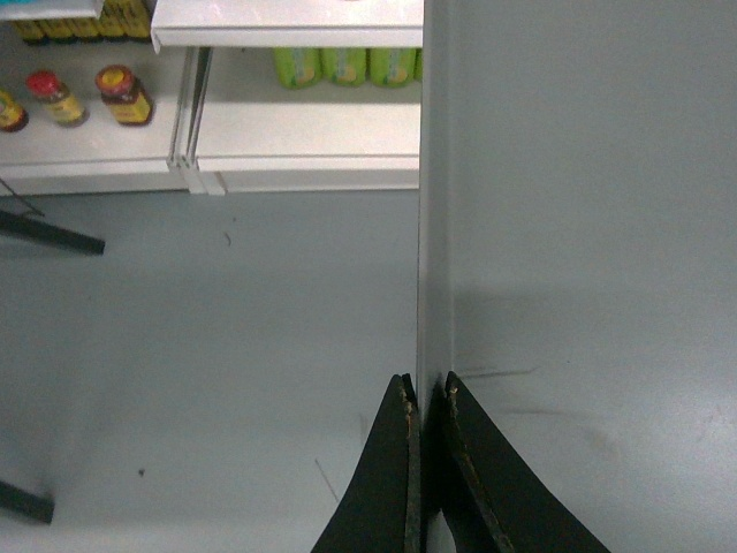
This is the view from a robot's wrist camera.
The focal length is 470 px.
### Is the spot at 334,97 or the spot at 530,347 the nearer one?
the spot at 530,347

### Depth ordering question: the spot at 394,500 in front of the spot at 632,176 relative to the camera?
yep

### For the log: distance between the spot at 641,172 and the spot at 530,347?
around 0.060 m

### I need to know: is the spot at 641,172 nearer the camera than the spot at 341,517 is?
nope

